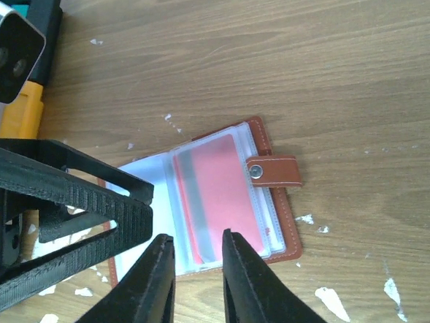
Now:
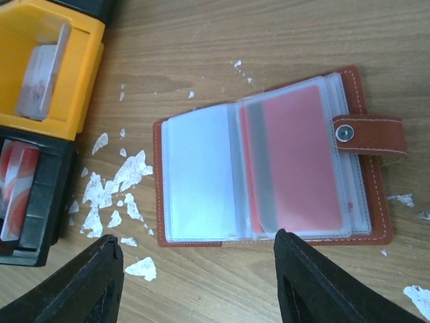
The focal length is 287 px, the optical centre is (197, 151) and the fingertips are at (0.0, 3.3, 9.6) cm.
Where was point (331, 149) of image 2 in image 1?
[248, 185]
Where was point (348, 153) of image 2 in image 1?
[261, 188]
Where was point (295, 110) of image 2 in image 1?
[217, 155]
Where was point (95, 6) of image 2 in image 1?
[32, 71]
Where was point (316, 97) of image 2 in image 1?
[231, 143]
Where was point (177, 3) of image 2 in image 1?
[110, 64]
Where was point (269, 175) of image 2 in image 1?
[203, 212]
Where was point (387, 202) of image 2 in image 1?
[294, 223]
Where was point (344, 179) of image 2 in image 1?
[260, 209]
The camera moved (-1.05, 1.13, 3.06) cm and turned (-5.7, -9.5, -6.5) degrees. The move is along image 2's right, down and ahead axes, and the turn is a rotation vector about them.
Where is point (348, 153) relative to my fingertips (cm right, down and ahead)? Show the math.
Same point in image 1: (261, 188)
Lens distortion: small
Corrected for the turn = (261, 188) rotated by (5.7, 9.5, 6.5) degrees = (309, 170)
Parallax in x = 309 - 348 = -39 px
Pixels from centre = 309 - 197 = 112 px
Depth = (focal length * move right - pixels from centre * move ahead) / parallax = (287 * (-1.05) - 112 * 3.06) / (-39) = (-301.35 - 342.72) / (-39) = -644.07 / (-39) = 16.5 cm
Right of the camera = (x - centre x) * depth / focal length = (348 - 197) * 16.5 / 287 = 8.7 cm
Down from the camera = (y - centre y) * depth / focal length = (153 - 151) * 16.5 / 287 = 0.1 cm
From the fingertips = (right, down, depth) - fingertips = (8.7, 0.1, 16.5) - (0.0, 3.3, 9.6) = (8.7, -3.2, 6.9) cm
Between the fingers? no
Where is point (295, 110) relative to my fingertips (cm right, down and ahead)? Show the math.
Same point in image 1: (217, 155)
Lens distortion: small
Corrected for the turn = (217, 155) rotated by (5.7, 9.5, 6.5) degrees = (267, 131)
Parallax in x = 267 - 295 = -28 px
Pixels from centre = 267 - 197 = 70 px
Depth = (focal length * move right - pixels from centre * move ahead) / parallax = (287 * (-1.05) - 70 * 3.06) / (-28) = (-301.35 - 214.2) / (-28) = -515.55 / (-28) = 18.4 cm
Right of the camera = (x - centre x) * depth / focal length = (295 - 197) * 18.4 / 287 = 6.3 cm
Down from the camera = (y - centre y) * depth / focal length = (110 - 151) * 18.4 / 287 = -2.6 cm
From the fingertips = (right, down, depth) - fingertips = (6.3, -2.6, 18.4) - (0.0, 3.3, 9.6) = (6.3, -5.9, 8.8) cm
Between the fingers? no
